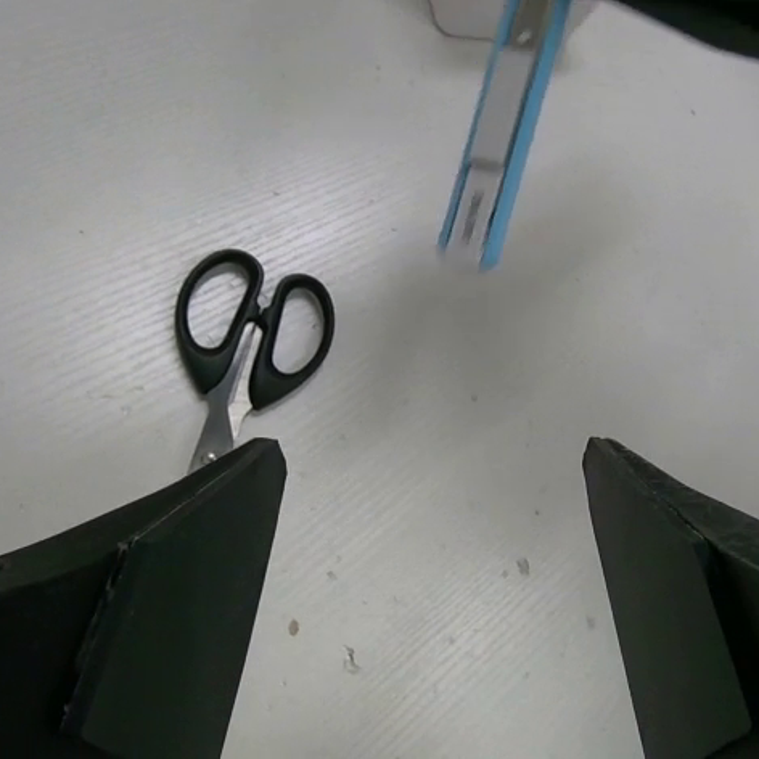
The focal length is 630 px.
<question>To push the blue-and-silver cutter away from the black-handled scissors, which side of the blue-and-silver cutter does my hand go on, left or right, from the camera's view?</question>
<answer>left</answer>
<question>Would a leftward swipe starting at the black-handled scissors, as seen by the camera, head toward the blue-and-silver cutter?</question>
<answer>no</answer>
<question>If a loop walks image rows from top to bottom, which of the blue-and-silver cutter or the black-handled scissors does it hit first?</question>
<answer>the blue-and-silver cutter</answer>
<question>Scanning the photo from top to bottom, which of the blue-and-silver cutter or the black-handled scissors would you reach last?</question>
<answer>the black-handled scissors</answer>
